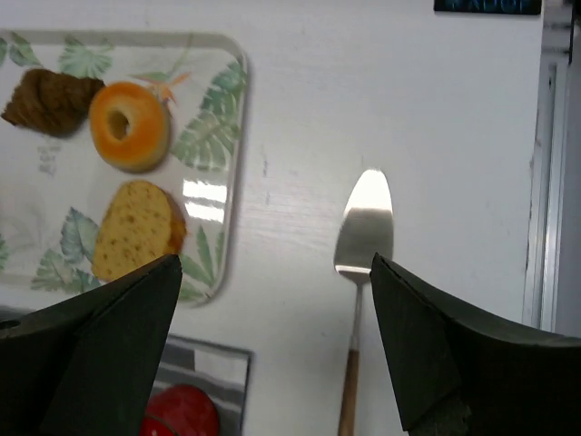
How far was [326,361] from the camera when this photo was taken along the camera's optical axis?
1.192ft

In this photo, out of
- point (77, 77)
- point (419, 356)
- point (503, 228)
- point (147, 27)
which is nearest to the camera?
point (419, 356)

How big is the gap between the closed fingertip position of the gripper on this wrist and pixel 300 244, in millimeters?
229

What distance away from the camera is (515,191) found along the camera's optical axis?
14.05 inches

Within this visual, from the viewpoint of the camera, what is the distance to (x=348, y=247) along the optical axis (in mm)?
371

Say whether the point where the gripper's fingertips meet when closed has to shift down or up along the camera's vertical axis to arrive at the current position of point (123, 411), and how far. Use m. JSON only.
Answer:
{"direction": "down", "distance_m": 0.037}

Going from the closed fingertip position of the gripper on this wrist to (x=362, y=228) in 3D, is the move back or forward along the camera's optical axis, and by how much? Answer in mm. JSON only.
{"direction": "forward", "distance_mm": 222}

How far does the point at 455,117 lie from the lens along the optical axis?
371 mm

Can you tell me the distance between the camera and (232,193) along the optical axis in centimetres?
37.9

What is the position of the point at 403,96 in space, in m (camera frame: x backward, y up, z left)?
(-0.380, 0.136, -0.121)

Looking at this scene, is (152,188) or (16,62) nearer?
(152,188)

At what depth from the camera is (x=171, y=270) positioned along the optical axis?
138 mm

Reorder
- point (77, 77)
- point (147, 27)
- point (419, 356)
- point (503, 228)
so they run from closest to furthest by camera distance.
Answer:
point (419, 356) < point (503, 228) < point (77, 77) < point (147, 27)

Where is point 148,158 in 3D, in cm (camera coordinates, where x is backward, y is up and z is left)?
(-37.6, 6.9, 15.1)

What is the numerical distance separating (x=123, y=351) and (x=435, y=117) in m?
0.370

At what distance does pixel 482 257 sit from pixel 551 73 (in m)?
0.210

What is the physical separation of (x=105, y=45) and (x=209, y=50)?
0.131 m

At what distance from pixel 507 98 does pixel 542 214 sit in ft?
0.410

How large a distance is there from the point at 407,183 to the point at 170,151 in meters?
0.263

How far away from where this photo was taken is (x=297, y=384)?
1.196 ft

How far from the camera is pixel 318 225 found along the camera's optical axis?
0.378 metres

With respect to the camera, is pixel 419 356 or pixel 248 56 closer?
pixel 419 356

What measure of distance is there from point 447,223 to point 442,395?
1.014 ft

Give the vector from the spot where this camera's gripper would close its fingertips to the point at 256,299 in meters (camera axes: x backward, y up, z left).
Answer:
(-0.229, -0.064, 0.030)

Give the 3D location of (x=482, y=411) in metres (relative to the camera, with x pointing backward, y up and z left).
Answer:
(-0.068, -0.036, -0.037)

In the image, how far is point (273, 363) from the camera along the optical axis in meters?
0.370

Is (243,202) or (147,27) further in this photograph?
(147,27)
